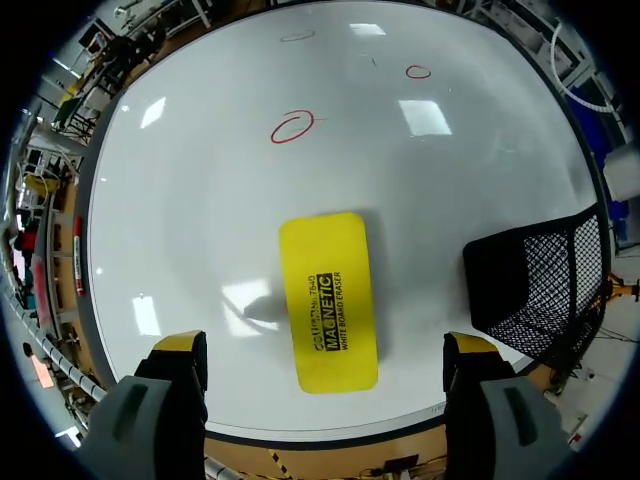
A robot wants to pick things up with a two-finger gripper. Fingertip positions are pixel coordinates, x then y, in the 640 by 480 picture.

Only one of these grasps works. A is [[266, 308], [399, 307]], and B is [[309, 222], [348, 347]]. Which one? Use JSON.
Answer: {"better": "A", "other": "finger_hits_object"}

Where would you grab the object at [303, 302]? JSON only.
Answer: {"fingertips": [[278, 310], [385, 299]]}

